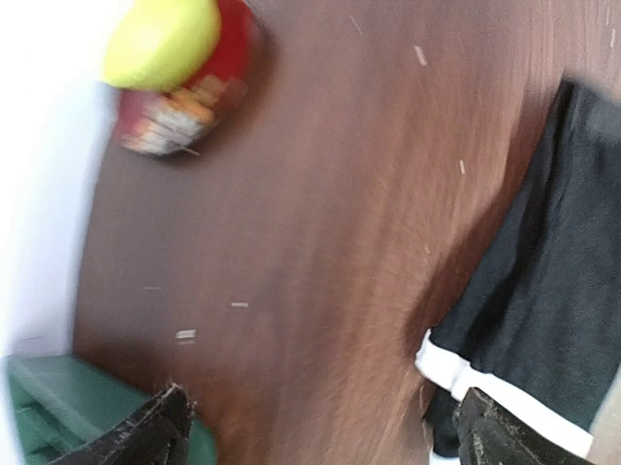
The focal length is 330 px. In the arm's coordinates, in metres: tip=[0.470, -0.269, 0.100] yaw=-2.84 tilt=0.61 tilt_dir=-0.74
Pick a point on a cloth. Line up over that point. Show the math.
Cloth: pixel (529, 334)
Where the gripper would land: (376, 349)
Gap right in the picture ≈ 0.081 m
Gap up in the picture ≈ 0.014 m
Picture right, in the arm's axes = (cos(yaw), sin(yaw)) = (cos(-2.84), sin(-2.84)) = (-0.955, -0.297)
Picture up, in the arm's axes = (-sin(yaw), cos(yaw)) = (0.297, -0.955)
Move = gap right * picture right + gap up * picture up = 0.081 * (-0.955, -0.297) + 0.014 * (0.297, -0.955) = (-0.073, -0.037) m
Target = tip + move = (0.470, -0.269) + (-0.073, -0.037) = (0.397, -0.306) m
Length of the move = sqrt((-0.073)^2 + (-0.037)^2) = 0.082 m
Lined up to begin with (within 0.02 m)? 0.082 >= 0.02, so no
